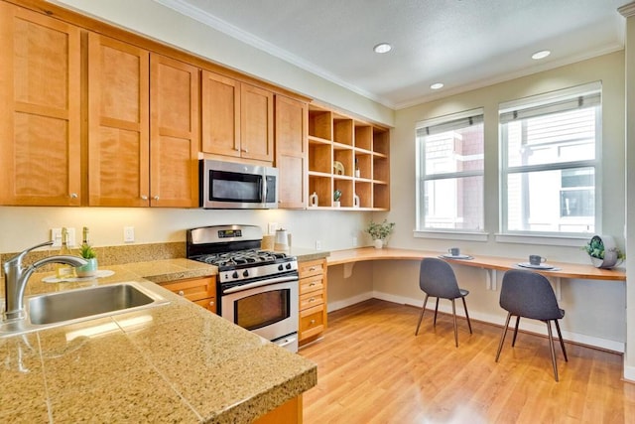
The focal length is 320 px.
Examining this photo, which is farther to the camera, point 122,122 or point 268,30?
point 268,30

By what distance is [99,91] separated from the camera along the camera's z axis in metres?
2.09

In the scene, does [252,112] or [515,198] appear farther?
[515,198]

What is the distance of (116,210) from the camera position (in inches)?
96.0

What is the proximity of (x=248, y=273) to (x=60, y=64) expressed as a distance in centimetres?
181

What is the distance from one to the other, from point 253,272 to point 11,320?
1521mm

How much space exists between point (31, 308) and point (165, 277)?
74cm

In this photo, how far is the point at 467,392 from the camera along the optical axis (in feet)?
7.55

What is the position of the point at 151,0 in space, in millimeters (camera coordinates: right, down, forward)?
(-1158, -1472, 2234)

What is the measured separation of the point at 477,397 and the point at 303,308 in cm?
152

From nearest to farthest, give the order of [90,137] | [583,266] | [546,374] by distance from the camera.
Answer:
[90,137], [546,374], [583,266]

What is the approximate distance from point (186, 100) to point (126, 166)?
0.68 metres

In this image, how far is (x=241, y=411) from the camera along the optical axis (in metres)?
0.66

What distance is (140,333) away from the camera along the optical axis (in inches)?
40.6

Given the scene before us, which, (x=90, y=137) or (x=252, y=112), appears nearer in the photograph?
(x=90, y=137)

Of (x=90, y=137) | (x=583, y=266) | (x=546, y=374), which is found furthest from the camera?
(x=583, y=266)

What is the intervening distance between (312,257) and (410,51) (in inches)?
85.9

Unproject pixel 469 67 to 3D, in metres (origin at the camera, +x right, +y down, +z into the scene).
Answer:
(1.62, -1.54, 3.40)

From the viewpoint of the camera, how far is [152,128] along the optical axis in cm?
231

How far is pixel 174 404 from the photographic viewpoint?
0.65 metres

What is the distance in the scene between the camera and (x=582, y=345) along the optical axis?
3100 mm

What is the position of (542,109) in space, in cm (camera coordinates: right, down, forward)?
(241, -109, 343)

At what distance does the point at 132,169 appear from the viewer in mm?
2240
